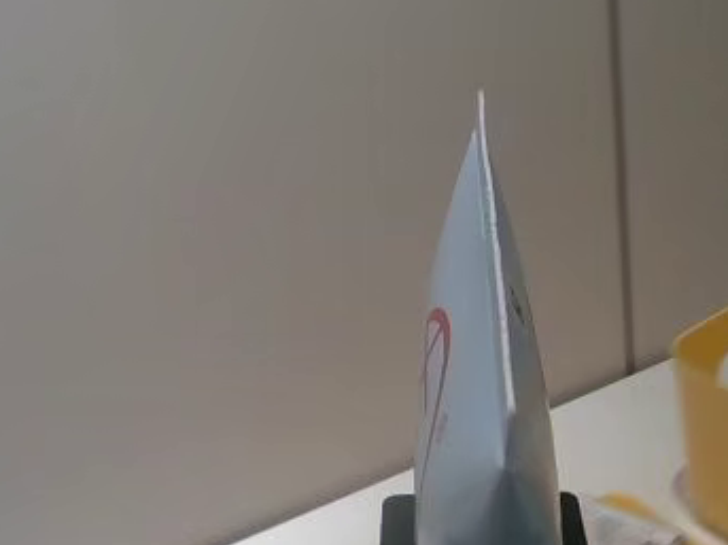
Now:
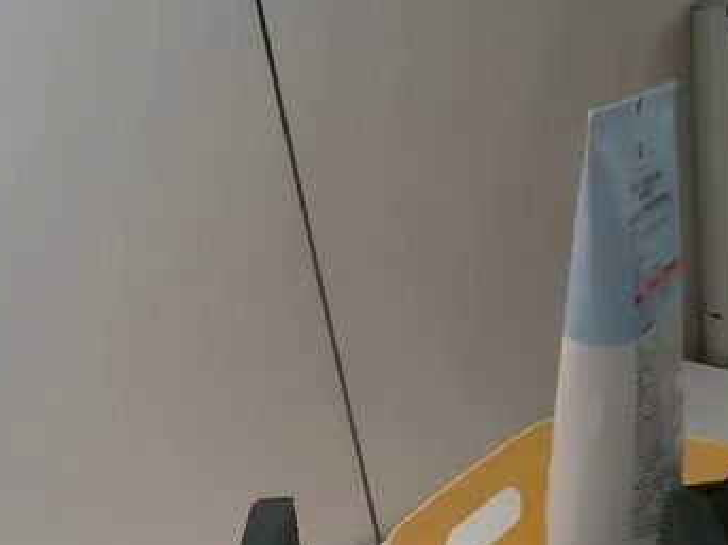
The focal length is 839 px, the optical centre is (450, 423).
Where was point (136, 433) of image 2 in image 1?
[436, 223]
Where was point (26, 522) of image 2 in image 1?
[335, 293]
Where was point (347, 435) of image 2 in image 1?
[619, 258]
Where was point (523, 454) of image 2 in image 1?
out of view
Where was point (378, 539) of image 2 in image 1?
[629, 370]
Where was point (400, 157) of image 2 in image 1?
out of view
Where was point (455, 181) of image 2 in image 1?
out of view
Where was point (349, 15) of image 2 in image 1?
out of view
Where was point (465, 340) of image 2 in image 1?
out of view
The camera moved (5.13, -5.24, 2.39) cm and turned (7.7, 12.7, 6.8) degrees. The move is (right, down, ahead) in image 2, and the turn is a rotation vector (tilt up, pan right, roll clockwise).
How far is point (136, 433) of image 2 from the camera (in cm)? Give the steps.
Same point in image 1: (436, 223)
Lens distortion: small
Corrected for the turn = (436, 223) rotated by (-7.7, -12.7, -6.8) degrees = (231, 349)
Shift in x = 231 − 136 = 95 px
Pixels from centre = 231 − 450 = -219 px
Depth = (focal length × move right − pixels from centre × move ahead) ÷ shift = (839 × 5.13 − (-219) × 2.39) ÷ 95 = (4304.07 − (-523.41)) ÷ 95 = 4827.48 ÷ 95 = 50.8 cm
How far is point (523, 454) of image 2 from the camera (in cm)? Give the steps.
Same point in image 1: out of view, so can't triangulate
Depth ≈ 57.3 cm
